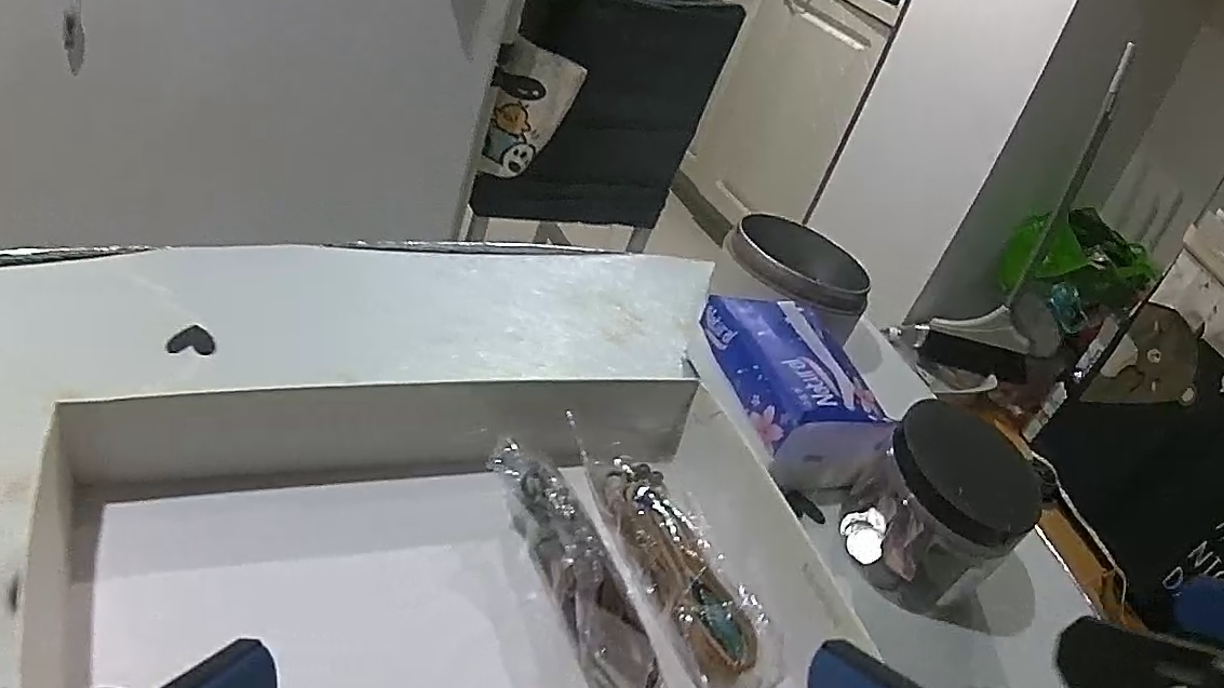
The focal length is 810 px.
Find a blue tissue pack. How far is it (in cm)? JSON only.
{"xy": [816, 415], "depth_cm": 41.9}
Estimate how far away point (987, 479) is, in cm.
38.8
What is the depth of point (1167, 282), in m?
1.17
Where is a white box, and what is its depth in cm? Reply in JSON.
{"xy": [341, 527], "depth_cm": 35.1}
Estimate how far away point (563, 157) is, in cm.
125.8
